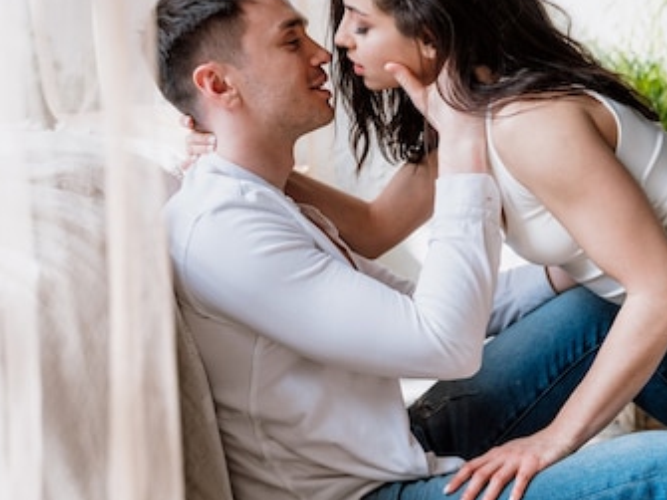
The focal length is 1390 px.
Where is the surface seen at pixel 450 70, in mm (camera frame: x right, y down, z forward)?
(156, -238, 1836)

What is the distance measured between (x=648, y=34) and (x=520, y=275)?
185 centimetres

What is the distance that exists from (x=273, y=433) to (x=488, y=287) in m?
0.31

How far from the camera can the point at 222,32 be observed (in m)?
1.82

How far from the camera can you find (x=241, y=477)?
1.68 m

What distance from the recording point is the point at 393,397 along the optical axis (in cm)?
174

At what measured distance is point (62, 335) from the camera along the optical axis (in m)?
1.28

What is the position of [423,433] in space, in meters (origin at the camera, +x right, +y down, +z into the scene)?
(0.13, 0.27, 2.06)

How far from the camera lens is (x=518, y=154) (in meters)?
1.75

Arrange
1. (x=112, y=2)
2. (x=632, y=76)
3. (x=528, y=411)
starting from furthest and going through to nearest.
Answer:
1. (x=632, y=76)
2. (x=528, y=411)
3. (x=112, y=2)

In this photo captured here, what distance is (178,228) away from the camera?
163cm

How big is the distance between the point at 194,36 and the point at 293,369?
48cm

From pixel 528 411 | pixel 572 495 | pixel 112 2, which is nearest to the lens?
pixel 112 2

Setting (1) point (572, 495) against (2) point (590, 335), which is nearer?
(1) point (572, 495)

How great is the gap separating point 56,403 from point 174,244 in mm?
411

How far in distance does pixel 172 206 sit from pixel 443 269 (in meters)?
0.34

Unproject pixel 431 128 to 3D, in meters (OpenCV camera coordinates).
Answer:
(0.15, -0.19, 2.11)

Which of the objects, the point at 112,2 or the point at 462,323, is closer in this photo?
the point at 112,2

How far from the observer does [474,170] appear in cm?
176

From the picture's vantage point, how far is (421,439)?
206 centimetres

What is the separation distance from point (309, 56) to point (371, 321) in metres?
0.43

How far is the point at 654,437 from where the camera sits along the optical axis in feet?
5.34

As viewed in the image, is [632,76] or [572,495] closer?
[572,495]
